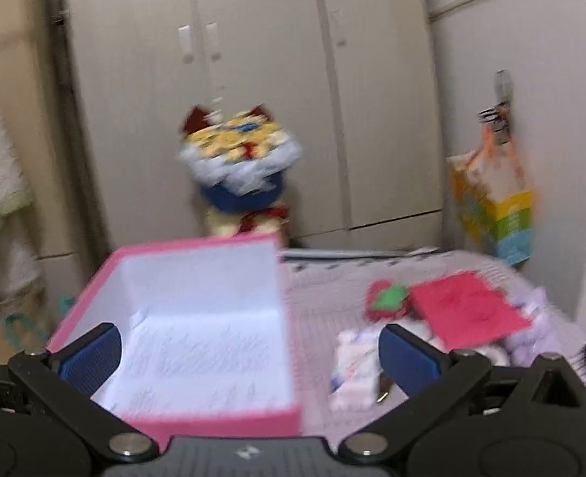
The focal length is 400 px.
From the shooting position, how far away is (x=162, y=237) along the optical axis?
1.131 meters

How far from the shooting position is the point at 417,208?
1.293 metres

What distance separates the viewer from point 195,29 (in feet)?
3.174

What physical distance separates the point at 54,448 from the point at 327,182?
1.169 meters

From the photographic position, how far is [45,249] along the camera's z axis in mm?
1168

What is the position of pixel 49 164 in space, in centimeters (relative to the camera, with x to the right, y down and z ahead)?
(-75.5, -23.4, 108.3)

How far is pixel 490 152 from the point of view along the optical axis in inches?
34.75

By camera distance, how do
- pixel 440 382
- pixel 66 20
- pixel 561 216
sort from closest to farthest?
pixel 440 382, pixel 561 216, pixel 66 20

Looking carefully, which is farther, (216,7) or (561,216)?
(216,7)

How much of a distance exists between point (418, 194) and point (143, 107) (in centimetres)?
88.8

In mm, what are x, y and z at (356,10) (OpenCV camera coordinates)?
(203, -665, 1044)

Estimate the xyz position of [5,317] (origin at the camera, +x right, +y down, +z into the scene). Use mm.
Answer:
(-825, 236, 935)

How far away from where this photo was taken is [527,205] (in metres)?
0.815

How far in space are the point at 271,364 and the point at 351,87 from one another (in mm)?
918

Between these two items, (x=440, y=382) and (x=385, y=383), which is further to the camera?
(x=385, y=383)

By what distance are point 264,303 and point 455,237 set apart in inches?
38.72

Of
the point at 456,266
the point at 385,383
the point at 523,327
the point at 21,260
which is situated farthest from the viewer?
the point at 21,260

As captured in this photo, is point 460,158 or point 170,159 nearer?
point 460,158

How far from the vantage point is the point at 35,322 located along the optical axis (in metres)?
1.051

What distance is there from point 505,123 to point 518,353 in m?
0.697

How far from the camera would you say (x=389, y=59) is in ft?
3.652

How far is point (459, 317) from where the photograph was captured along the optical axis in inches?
14.86

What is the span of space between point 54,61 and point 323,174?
0.967 metres
